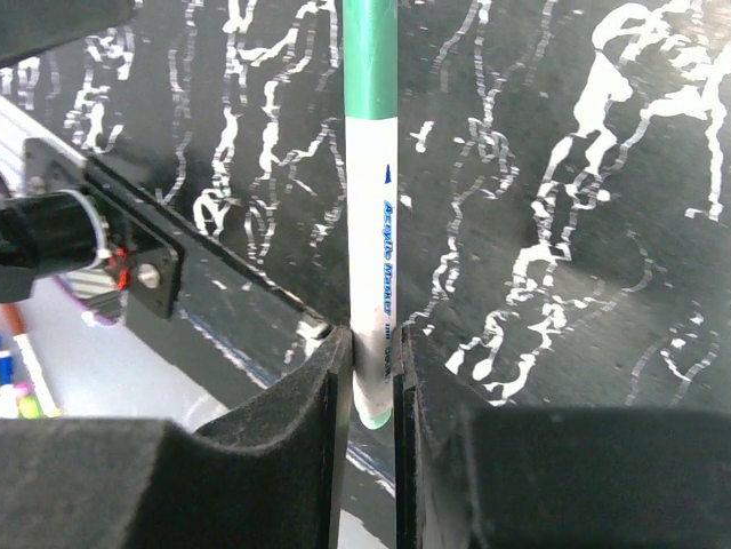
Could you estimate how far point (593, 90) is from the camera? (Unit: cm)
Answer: Its depth is about 20.0 centimeters.
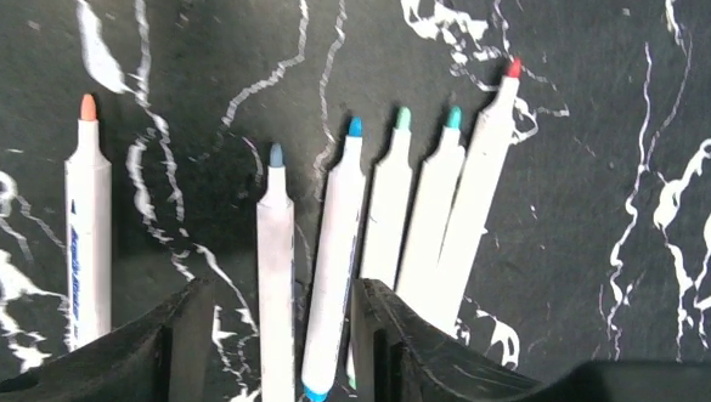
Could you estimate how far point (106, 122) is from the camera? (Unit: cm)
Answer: Its depth is about 15.7 centimeters.
